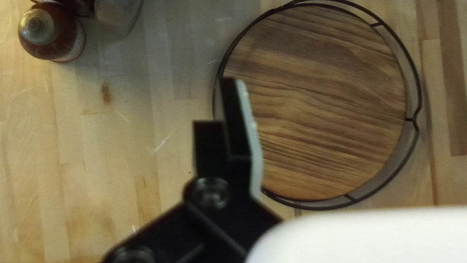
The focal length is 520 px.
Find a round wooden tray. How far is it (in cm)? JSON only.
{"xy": [315, 63], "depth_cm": 60.8}
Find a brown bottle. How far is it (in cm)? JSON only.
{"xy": [52, 37], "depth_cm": 46.7}
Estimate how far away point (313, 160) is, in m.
0.607
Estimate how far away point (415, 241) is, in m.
0.075
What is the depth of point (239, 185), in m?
0.108
